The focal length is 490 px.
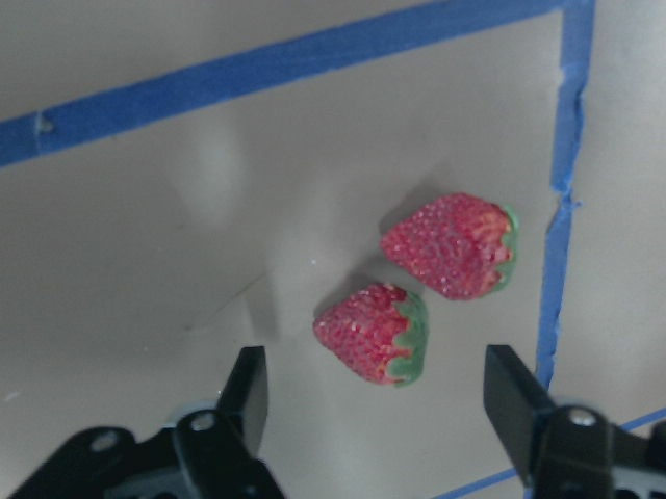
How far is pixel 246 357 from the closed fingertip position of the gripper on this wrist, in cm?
4.4

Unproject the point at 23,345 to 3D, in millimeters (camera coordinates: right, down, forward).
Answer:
(-92, 28, 140)

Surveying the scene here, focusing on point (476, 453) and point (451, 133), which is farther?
point (476, 453)

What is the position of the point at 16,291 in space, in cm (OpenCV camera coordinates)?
(-8.7, 1.2, 13.0)

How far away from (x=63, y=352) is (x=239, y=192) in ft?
0.24

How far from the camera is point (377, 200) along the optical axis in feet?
0.47

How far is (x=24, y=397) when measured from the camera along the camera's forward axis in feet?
0.49

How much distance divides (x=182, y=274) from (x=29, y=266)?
0.04m

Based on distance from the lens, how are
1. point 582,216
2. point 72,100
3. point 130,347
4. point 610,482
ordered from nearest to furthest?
1. point 610,482
2. point 72,100
3. point 130,347
4. point 582,216

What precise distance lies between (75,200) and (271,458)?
0.13 meters

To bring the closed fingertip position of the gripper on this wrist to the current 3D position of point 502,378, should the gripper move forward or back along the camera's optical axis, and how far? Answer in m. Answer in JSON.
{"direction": "back", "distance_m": 0.026}

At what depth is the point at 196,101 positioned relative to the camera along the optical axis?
116mm

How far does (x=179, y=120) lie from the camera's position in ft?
0.38

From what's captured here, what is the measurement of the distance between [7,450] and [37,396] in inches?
1.09

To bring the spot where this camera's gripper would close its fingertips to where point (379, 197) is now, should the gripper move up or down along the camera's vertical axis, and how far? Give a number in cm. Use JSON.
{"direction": "up", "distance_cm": 5.4}

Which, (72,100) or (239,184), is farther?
(239,184)

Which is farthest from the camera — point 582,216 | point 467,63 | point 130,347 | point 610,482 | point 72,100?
point 582,216

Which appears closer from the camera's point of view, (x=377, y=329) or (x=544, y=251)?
(x=377, y=329)

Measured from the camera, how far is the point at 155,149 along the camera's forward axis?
0.12 meters

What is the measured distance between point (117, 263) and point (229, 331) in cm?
4.1

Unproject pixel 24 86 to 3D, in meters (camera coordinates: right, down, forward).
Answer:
(-0.069, -0.035, 0.105)

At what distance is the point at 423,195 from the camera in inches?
5.85

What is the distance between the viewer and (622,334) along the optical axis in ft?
0.72

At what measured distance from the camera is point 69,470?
8.9 cm

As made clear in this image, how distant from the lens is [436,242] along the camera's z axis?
13.6 centimetres

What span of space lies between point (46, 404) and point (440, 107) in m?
0.15

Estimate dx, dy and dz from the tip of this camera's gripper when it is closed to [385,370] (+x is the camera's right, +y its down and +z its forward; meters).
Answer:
(0.002, -0.003, -0.016)
